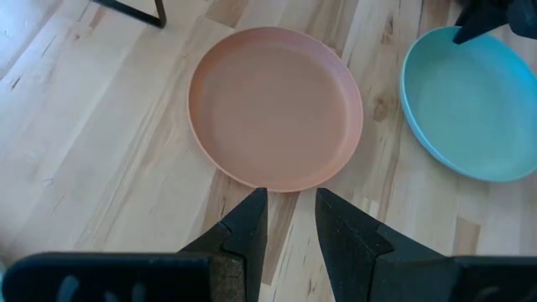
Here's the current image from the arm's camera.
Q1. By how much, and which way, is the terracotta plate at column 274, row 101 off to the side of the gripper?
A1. 6 mm to the left

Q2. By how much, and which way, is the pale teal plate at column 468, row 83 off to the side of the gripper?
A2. 256 mm to the right

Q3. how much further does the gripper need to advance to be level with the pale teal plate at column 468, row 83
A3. 277 mm

